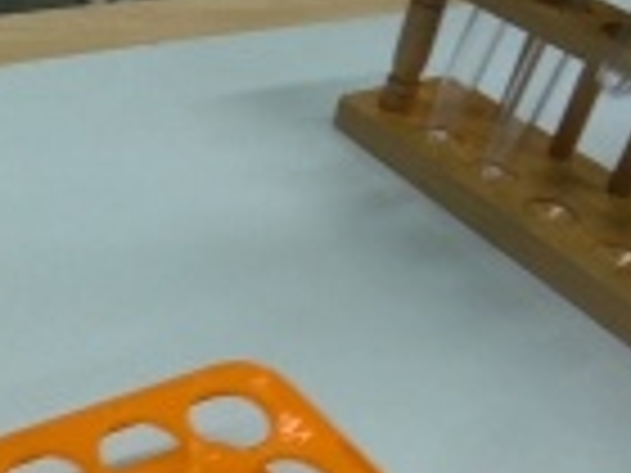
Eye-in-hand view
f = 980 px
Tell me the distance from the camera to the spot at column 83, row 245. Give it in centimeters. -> 33.7
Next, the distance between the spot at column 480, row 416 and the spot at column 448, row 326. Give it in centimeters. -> 4.2
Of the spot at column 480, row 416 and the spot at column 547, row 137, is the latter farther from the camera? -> yep
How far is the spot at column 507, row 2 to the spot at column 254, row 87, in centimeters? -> 13.6
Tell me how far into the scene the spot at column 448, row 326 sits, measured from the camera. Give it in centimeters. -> 34.2
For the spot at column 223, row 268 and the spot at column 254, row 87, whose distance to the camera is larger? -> spot at column 254, row 87
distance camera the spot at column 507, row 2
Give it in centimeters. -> 37.0
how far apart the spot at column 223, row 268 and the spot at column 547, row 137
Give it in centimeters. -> 17.2
